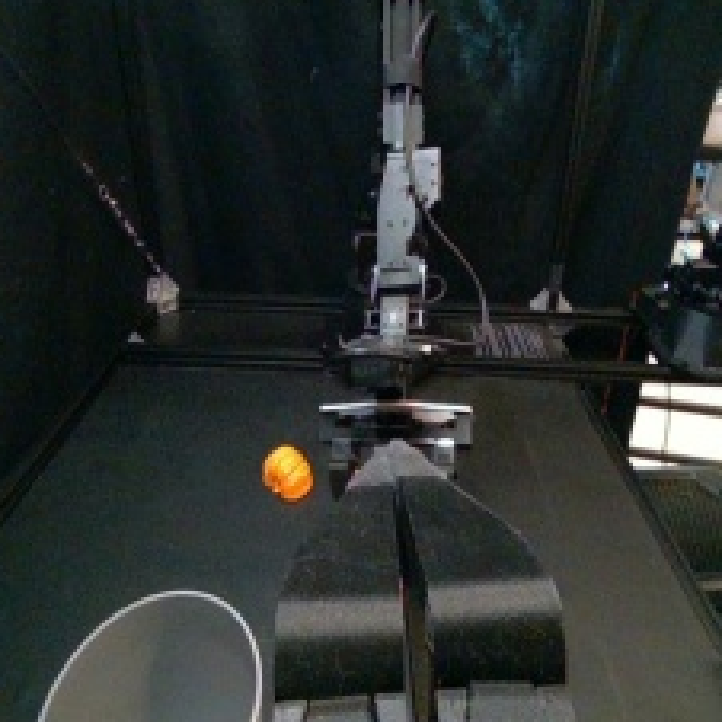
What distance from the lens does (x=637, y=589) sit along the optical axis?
0.52 m

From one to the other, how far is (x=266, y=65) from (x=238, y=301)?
13.78 inches

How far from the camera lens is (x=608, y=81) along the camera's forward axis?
0.92 metres

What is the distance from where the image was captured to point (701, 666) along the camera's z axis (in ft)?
1.48

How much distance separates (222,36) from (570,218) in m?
0.72

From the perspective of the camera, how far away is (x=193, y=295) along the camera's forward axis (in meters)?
1.06

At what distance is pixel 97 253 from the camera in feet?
2.79

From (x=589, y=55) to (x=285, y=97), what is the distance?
562mm

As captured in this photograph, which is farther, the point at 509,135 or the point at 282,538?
the point at 509,135

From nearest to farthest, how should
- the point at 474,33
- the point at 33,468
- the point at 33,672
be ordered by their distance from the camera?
1. the point at 33,672
2. the point at 33,468
3. the point at 474,33

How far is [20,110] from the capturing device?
67.4 cm

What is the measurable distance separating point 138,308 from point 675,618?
94.4 cm

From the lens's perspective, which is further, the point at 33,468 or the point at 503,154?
the point at 503,154

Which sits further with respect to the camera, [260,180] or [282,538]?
[260,180]

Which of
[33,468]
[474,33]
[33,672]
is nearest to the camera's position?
[33,672]

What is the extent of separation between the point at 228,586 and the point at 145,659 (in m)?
0.20

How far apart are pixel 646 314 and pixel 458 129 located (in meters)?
0.43

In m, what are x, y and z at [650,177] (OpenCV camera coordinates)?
(0.560, -0.266, 0.958)

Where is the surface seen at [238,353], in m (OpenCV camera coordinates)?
(-0.211, -0.010, 0.861)

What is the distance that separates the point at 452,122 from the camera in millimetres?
963

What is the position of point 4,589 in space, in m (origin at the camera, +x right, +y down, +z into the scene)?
(-0.375, 0.180, 0.523)

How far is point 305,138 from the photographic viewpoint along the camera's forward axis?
3.233ft

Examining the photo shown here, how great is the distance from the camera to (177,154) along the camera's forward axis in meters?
1.01
